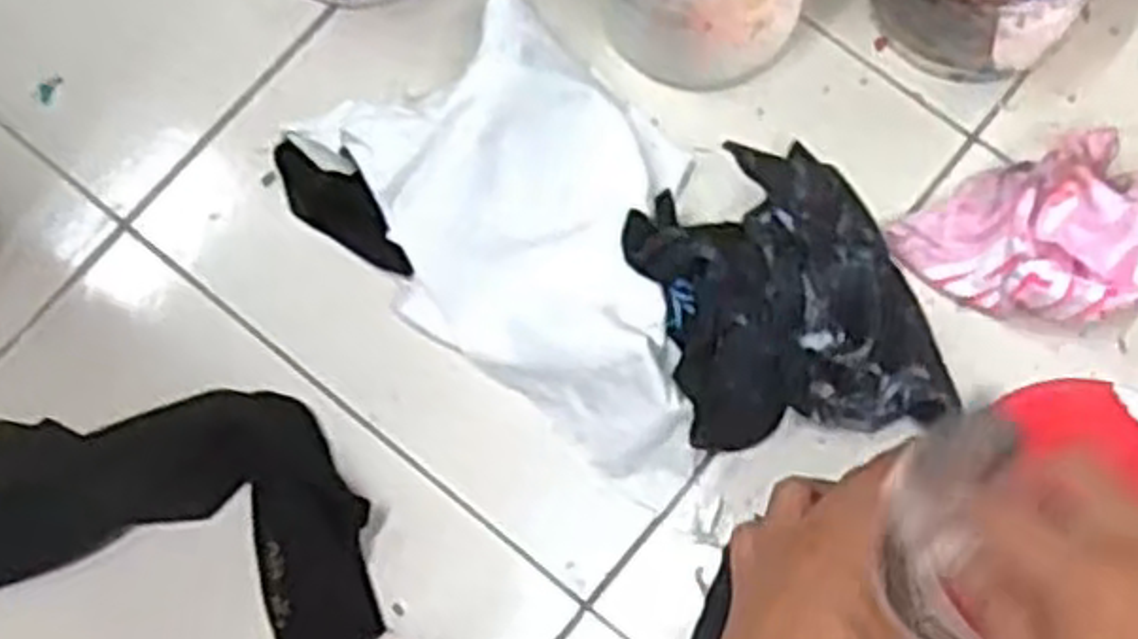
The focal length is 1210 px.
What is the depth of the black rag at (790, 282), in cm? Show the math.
Opposite edges: (728, 143), (831, 428)
True size ≈ 14.0 cm
Size in the image = √((831 - 728)² + (428 - 143)²) = 303 px
Distance = focal length × true size / size in the image = 1210 × 14.0 / 303 = 55.9 cm
